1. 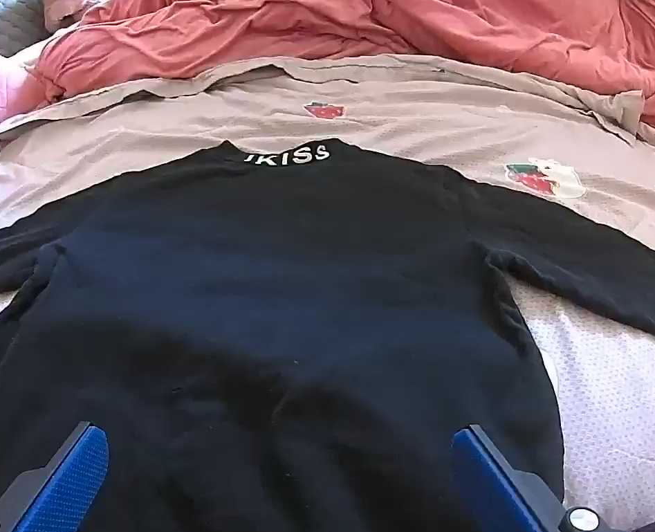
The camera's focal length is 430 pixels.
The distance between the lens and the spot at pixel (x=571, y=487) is 19.5cm.
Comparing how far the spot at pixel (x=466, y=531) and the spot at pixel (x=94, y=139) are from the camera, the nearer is the spot at pixel (x=466, y=531).
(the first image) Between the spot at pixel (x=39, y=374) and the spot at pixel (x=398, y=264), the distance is 27.8cm.
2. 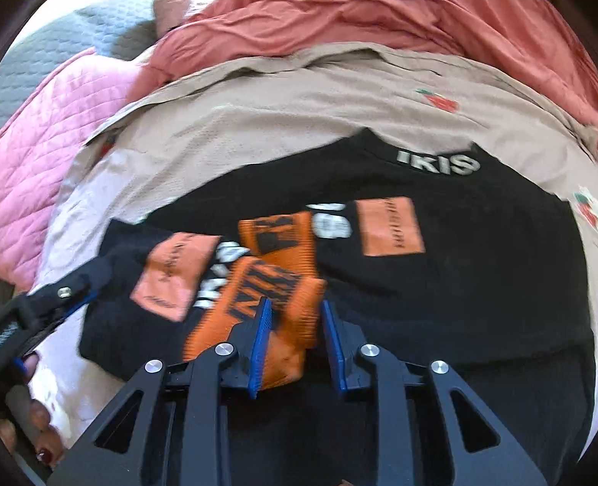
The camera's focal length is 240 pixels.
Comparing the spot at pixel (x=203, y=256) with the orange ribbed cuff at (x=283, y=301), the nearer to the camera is the orange ribbed cuff at (x=283, y=301).
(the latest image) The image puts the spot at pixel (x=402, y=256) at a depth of 14.6cm.
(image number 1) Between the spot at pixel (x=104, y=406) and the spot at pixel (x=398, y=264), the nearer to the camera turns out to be the spot at pixel (x=104, y=406).
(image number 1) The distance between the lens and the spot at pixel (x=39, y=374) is 23.4cm.
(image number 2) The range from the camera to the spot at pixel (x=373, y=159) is 18.8cm.
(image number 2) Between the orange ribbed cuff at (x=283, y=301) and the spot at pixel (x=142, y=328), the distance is 9.5cm.
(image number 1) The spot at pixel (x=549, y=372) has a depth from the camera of 25.0cm.
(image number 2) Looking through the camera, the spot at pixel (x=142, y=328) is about 11.8cm away.
